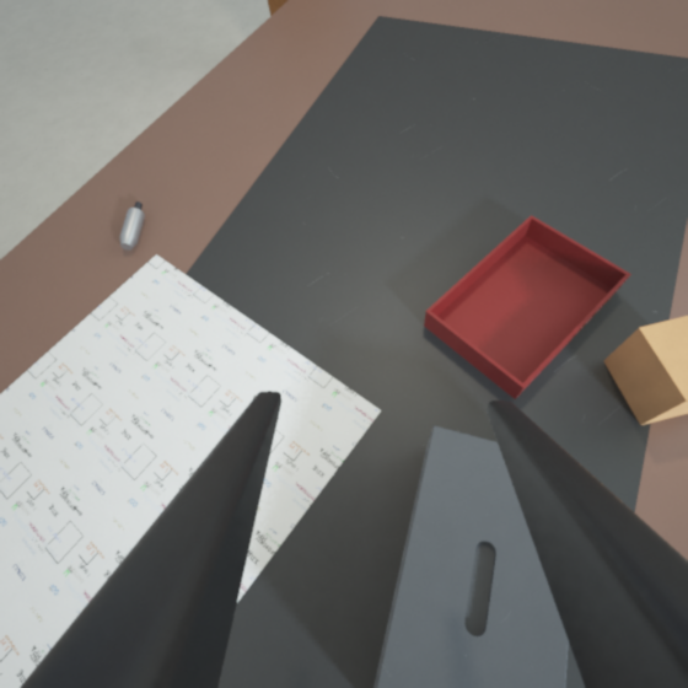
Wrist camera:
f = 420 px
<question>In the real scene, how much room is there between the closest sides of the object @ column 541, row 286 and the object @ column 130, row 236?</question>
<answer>0.227 m</answer>
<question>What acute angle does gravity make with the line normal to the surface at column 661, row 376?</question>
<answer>89 degrees</answer>
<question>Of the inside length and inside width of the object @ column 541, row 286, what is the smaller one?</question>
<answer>0.066 m</answer>
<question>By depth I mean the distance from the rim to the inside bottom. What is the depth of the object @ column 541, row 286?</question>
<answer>0.016 m</answer>
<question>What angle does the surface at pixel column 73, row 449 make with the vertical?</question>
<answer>90 degrees</answer>
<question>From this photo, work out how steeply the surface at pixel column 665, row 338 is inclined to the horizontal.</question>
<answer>0 degrees</answer>
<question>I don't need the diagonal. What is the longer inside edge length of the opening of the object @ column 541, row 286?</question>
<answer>0.098 m</answer>
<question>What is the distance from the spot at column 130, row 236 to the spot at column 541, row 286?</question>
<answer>0.296 m</answer>
